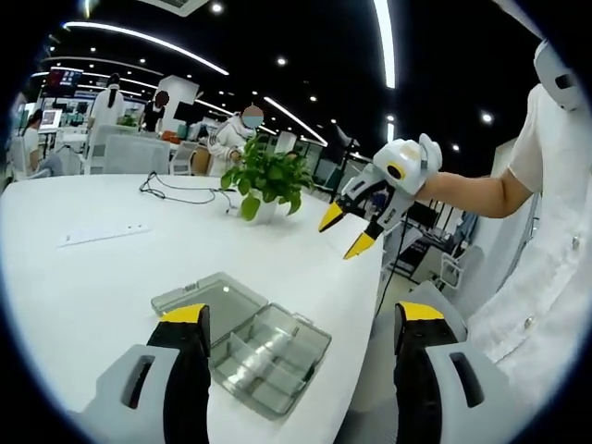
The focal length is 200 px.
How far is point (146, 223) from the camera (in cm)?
41.7
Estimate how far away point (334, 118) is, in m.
4.547
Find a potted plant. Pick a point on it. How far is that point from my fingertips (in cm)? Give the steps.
Where the fingertips would meet: at (305, 312), depth ≈ 11.6 cm
Potted plant: at (270, 179), depth ≈ 66.0 cm
Forward = object depth − fingertip depth = 66.0 − 11.6 = 54.4 cm
Right of the fingertips ≈ -10.6 cm
Down from the fingertips ≈ -20.1 cm
Straight-line distance = √(forward² + right² + down²) = √(54.4² + (-10.6)² + (-20.1)²) = 59.0 cm
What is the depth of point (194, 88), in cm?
378.8
